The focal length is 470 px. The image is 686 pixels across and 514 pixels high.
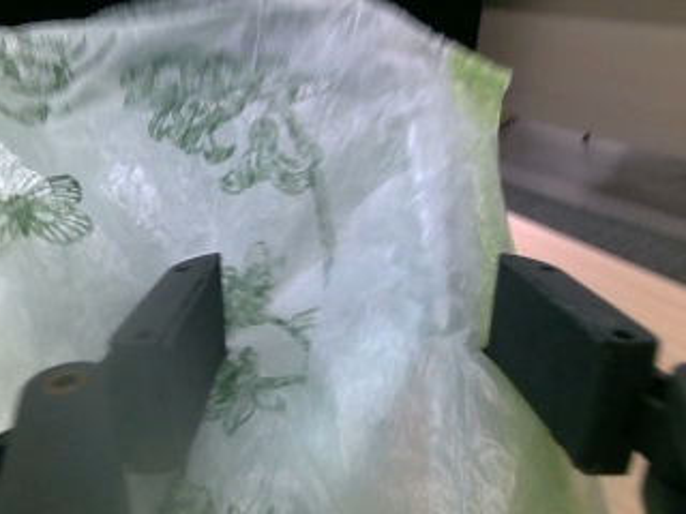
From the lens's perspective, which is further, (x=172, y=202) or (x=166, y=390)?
(x=172, y=202)

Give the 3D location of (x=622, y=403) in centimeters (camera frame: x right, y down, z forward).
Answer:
(4.2, 2.2, 7.2)

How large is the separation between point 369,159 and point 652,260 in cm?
154.3

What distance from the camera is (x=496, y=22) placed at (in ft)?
5.159

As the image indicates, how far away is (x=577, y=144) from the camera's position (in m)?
1.961

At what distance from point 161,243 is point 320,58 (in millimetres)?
86

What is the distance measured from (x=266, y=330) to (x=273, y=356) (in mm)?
10

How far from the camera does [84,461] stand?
47mm

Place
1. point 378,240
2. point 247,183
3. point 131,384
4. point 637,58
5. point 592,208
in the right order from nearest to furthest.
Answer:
point 131,384, point 378,240, point 247,183, point 637,58, point 592,208

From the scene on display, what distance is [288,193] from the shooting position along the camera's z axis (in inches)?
6.06

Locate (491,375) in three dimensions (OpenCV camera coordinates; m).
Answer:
(0.030, 0.024, 0.097)

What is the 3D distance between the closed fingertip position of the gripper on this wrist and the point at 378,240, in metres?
0.027

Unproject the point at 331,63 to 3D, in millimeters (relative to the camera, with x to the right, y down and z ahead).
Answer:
(-4, -70, 167)

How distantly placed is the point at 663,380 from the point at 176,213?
0.136 m

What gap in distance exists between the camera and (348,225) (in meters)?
0.144

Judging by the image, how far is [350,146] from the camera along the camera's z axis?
160mm

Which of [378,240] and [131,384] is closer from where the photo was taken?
[131,384]

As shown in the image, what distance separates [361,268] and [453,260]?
2.6cm

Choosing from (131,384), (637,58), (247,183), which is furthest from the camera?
(637,58)

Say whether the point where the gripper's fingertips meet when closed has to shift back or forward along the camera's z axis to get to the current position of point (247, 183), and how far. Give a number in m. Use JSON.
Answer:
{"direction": "forward", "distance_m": 0.045}

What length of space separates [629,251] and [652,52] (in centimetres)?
55.8

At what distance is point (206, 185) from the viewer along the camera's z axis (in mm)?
159

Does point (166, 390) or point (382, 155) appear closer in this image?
point (166, 390)

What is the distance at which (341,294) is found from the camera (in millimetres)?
128

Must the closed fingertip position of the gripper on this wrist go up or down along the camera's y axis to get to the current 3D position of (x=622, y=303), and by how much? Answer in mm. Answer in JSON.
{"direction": "down", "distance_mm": 36}

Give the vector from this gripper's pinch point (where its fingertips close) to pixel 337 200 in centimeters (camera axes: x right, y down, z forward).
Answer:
(-0.4, -2.5, 3.8)

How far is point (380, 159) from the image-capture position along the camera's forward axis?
154mm
